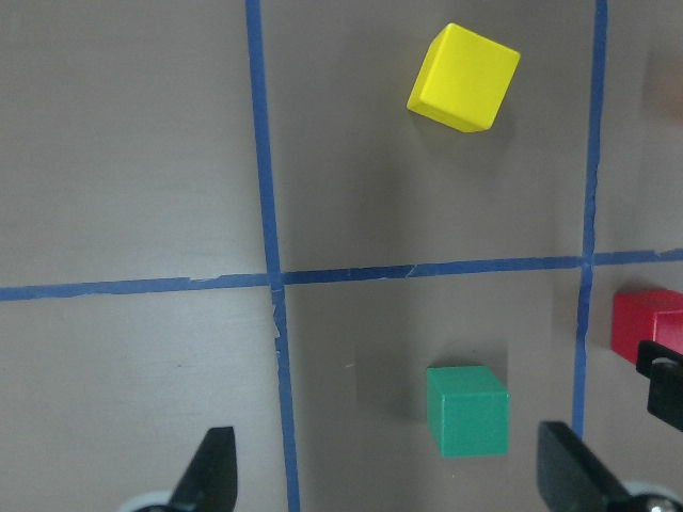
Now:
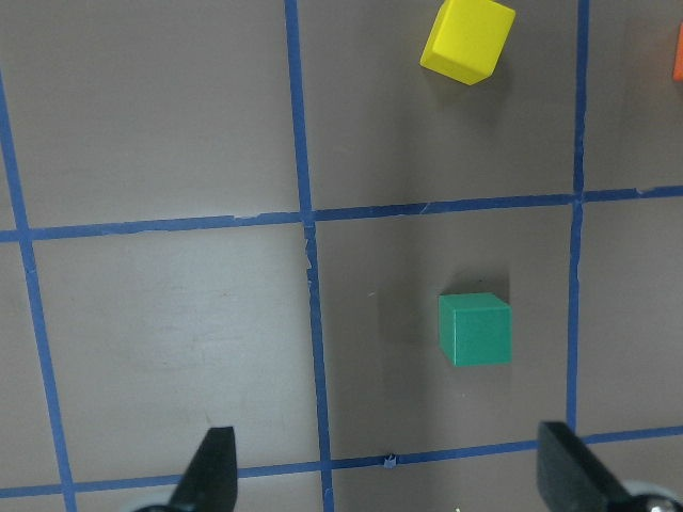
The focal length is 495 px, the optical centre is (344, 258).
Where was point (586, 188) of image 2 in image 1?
[597, 249]
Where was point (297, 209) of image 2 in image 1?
[263, 271]
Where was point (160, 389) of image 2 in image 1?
[107, 469]
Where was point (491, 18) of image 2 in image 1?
[490, 62]
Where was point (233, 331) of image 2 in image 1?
[190, 406]
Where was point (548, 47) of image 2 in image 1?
[557, 89]
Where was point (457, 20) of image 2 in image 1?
[450, 63]
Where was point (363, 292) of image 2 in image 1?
[339, 364]
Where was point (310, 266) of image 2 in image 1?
[278, 334]
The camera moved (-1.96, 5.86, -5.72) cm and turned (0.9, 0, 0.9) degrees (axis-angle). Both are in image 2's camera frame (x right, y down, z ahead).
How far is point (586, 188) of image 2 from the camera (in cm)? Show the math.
In image 1: (597, 249)
Lens distortion: small
Corrected for the turn = (597, 249) rotated by (-0.9, 0, -0.9) degrees = (597, 253)
Parallax in y = 253 - 188 = 65 px
Pixels from centre = 253 - 258 = -5 px
Depth = (focal length × move down - pixels from centre × move ahead) / parallax = (495 × 5.86 - (-5) × (-5.72)) / 65 = (2900.7 - 28.6) / 65 = 2872.1 / 65 = 44.2 cm
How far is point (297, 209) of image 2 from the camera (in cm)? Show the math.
In image 1: (263, 271)
Lens distortion: small
Corrected for the turn = (263, 271) rotated by (-0.9, 0, -0.9) degrees = (263, 280)
Parallax in y = 280 - 209 = 71 px
Pixels from centre = 280 - 258 = 22 px
Depth = (focal length × move down - pixels from centre × move ahead) / parallax = (495 × 5.86 - 22 × (-5.72)) / 71 = (2900.7 - (-125.84)) / 71 = 3026.54 / 71 = 42.6 cm
